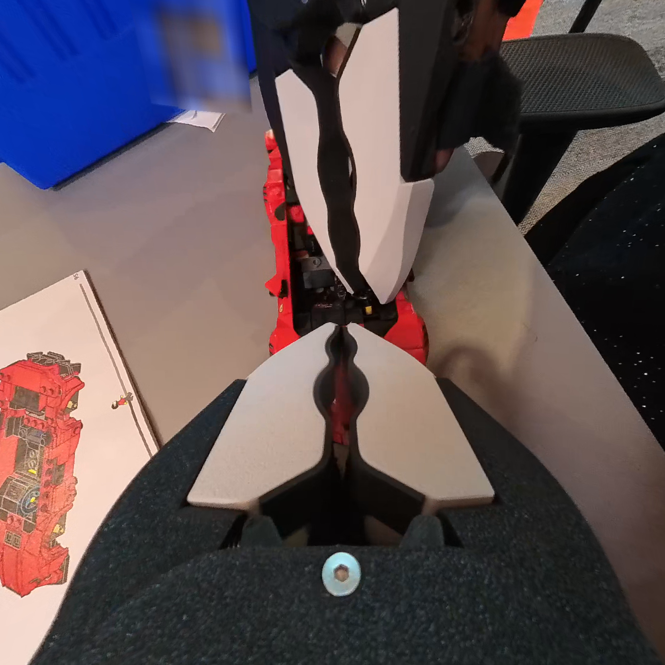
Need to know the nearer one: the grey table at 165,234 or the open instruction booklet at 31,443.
the open instruction booklet

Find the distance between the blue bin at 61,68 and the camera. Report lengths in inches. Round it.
about 7 inches

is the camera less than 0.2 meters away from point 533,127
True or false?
false

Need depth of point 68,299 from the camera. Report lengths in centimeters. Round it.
about 19 centimeters

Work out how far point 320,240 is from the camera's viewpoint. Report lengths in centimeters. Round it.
about 15 centimeters

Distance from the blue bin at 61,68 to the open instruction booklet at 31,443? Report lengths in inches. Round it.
about 7 inches

